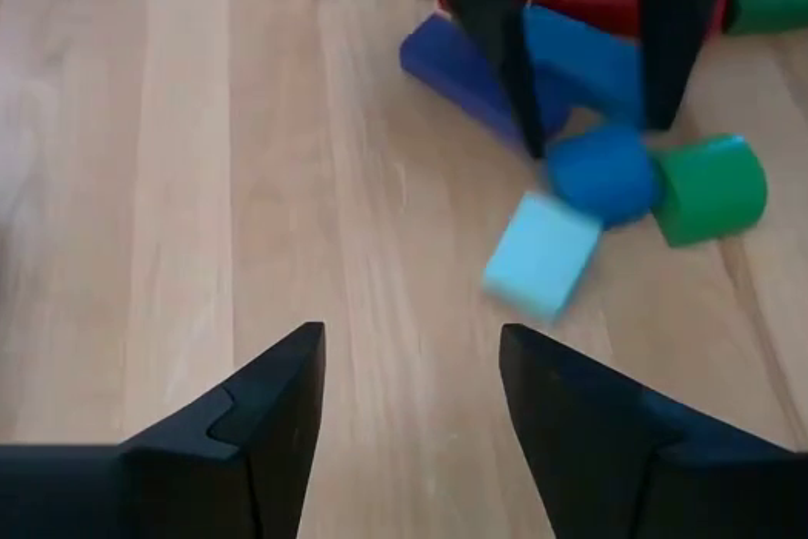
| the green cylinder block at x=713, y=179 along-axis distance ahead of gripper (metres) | 0.077 |
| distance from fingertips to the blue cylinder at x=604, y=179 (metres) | 0.109 |
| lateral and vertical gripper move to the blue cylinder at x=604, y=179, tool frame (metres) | right 0.073, up 0.025 |
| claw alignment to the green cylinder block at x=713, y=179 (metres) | right 0.111, up 0.025 |
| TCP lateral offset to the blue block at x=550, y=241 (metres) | right 0.054 |
